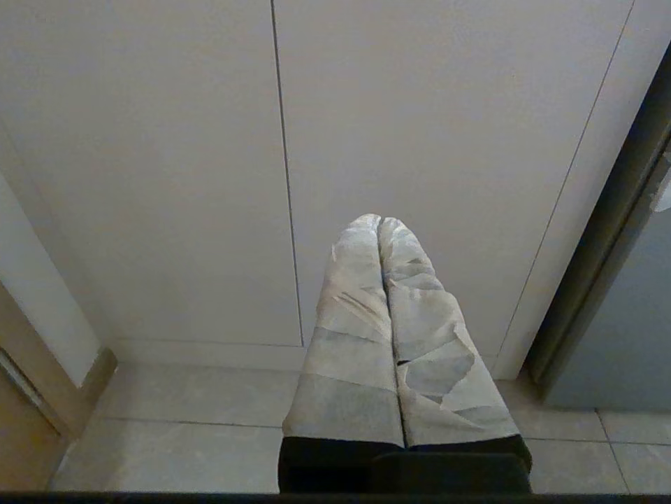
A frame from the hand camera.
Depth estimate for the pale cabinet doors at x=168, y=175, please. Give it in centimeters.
Approx. 86.0 cm.
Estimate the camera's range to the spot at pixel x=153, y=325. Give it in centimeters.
Approx. 117.9 cm.
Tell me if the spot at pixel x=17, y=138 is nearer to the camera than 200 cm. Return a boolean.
True
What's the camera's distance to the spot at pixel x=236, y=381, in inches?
Approx. 48.6 in.
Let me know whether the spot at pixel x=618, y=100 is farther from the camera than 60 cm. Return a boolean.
True
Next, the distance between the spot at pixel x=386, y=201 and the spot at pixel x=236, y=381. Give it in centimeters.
Approx. 68.4 cm.
